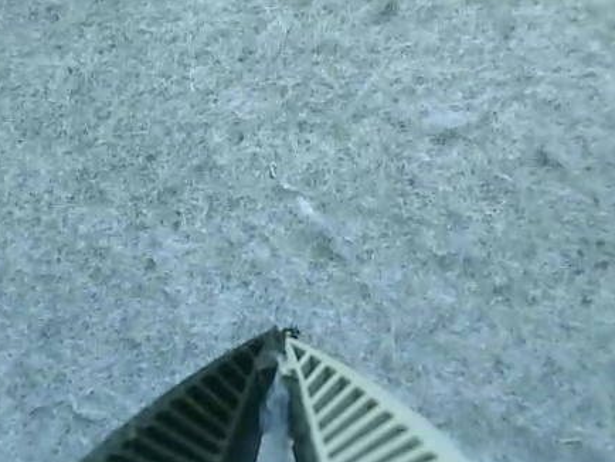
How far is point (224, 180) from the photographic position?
0.18 meters

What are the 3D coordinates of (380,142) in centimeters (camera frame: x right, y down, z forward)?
(2.0, -2.4, 17.3)

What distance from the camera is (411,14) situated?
18.0 centimetres

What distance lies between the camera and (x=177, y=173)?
18.6cm

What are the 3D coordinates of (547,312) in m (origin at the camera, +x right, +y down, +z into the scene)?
(0.057, 0.019, 0.153)

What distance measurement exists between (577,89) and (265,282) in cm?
9.4

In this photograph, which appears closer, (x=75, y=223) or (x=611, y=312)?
(x=611, y=312)

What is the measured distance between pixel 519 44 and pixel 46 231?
0.474 feet

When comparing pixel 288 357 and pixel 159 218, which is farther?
pixel 159 218

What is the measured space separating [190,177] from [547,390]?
110 mm

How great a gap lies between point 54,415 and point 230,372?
8.4 centimetres

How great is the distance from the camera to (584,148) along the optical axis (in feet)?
0.53

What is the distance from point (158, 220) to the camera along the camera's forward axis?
18.4 centimetres

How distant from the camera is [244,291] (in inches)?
6.79

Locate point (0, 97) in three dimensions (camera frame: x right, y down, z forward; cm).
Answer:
(-10.0, -4.3, 20.8)

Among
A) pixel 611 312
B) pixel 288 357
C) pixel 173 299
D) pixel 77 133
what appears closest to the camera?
pixel 288 357

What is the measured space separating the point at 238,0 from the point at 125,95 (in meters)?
0.04

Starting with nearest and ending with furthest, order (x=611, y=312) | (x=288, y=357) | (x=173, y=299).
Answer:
(x=288, y=357), (x=611, y=312), (x=173, y=299)

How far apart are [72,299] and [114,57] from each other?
0.250 feet

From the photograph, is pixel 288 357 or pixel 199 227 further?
pixel 199 227

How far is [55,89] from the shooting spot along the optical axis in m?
0.20

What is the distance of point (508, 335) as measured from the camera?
0.15m

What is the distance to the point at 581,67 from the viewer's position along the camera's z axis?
0.17 m
